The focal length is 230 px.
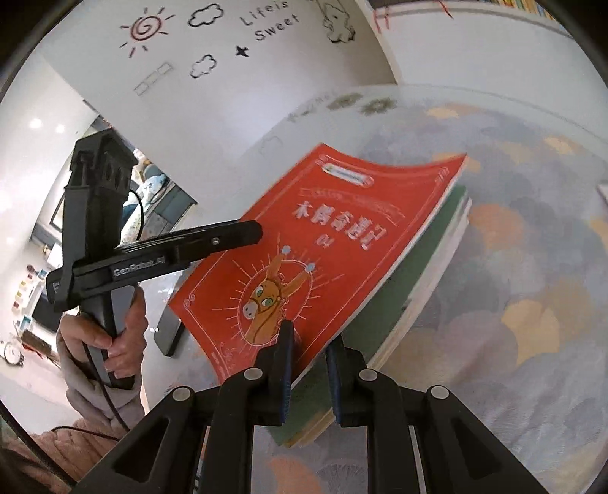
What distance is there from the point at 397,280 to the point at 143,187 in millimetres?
1806

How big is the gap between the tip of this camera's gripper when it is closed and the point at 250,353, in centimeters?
4.2

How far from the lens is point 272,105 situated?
124.2 cm

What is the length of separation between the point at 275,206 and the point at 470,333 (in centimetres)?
17.7

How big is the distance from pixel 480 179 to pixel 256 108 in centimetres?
145.7

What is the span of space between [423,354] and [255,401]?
0.390 feet

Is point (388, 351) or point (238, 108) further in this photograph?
point (238, 108)

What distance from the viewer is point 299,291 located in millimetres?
143

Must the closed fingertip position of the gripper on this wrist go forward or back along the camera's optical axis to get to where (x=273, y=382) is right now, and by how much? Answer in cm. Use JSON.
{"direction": "back", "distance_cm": 5.2}

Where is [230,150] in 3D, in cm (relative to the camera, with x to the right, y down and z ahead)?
(-46.7, -72.4, 129.0)

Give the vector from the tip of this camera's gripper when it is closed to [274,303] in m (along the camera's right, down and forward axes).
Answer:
(-0.021, -0.013, 0.019)

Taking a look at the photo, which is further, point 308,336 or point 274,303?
point 274,303

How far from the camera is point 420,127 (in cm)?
26.2

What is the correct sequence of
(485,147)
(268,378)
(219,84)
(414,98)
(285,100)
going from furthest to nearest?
(285,100)
(219,84)
(414,98)
(485,147)
(268,378)

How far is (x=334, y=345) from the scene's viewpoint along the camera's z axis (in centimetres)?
10.1

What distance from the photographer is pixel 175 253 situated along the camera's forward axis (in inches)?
5.21

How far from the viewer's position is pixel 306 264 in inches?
5.94

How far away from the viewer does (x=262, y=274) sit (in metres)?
0.163

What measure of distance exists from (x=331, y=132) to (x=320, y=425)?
420 mm

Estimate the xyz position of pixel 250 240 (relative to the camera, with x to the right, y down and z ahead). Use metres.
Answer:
(-0.040, -0.019, 0.170)

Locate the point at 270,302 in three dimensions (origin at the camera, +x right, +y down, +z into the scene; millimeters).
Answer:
(-22, 24, 150)

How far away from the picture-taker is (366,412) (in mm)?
66

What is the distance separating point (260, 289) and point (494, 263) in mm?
177

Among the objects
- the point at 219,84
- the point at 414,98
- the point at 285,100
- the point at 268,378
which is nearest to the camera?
the point at 268,378

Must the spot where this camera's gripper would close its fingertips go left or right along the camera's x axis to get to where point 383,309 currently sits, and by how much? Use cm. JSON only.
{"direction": "right", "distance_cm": 4.3}

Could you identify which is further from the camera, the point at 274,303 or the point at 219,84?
the point at 219,84

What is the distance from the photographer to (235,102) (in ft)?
3.681
